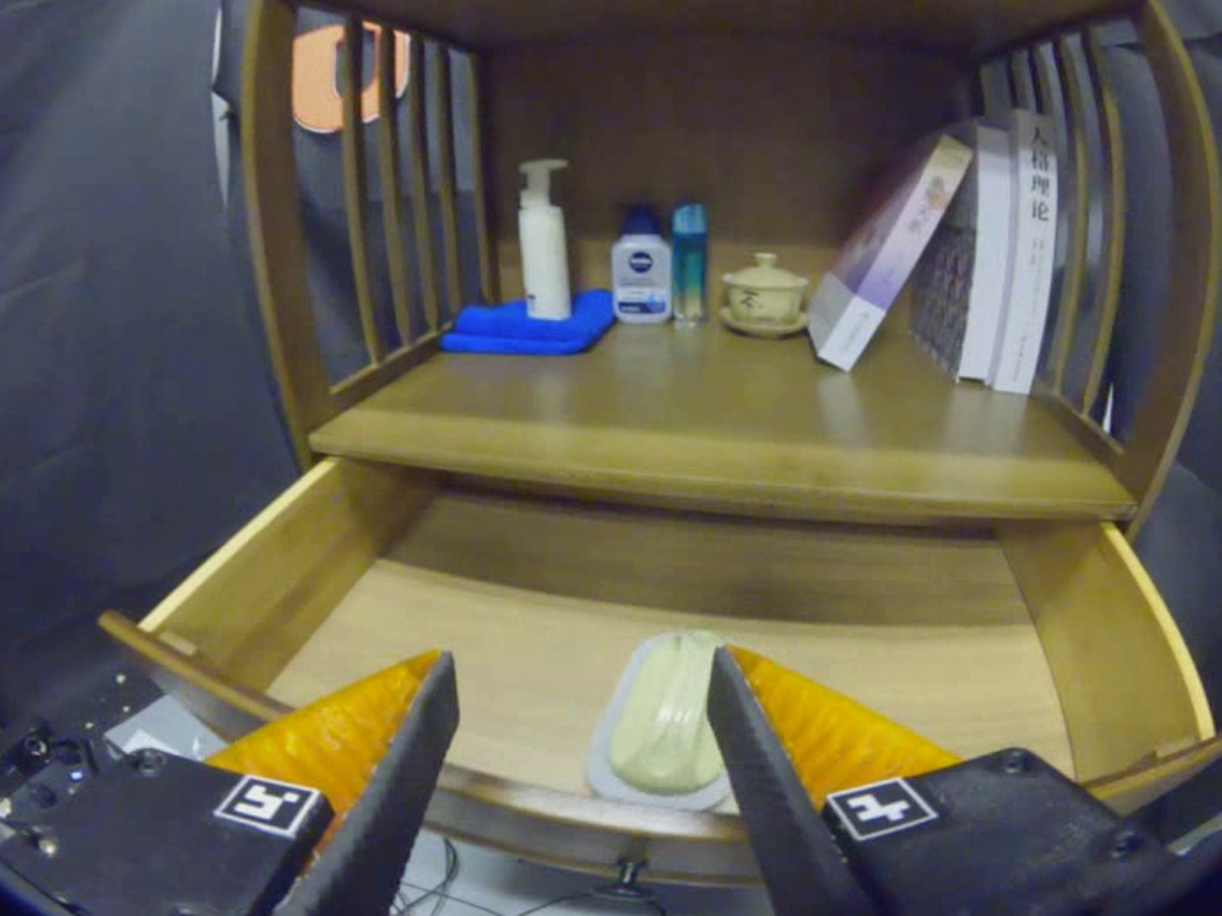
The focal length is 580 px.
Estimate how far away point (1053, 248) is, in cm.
30.8
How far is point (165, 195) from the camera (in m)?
0.733
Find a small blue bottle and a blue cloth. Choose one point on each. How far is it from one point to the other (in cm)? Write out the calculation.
Small blue bottle: pixel (688, 223), depth: about 50.1 cm
Blue cloth: pixel (492, 329), depth: about 49.5 cm
Gap in the image plane: about 21.6 cm
Depth gap = 50.1 - 49.5 = 0.6 cm
Total distance = sqrt(gap in the image plane^2 + depth gap^2) = sqrt(21.6^2 + 0.6^2) = 21.6 cm
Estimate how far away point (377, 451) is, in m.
0.336
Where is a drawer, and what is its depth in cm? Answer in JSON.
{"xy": [987, 630], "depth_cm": 30.0}
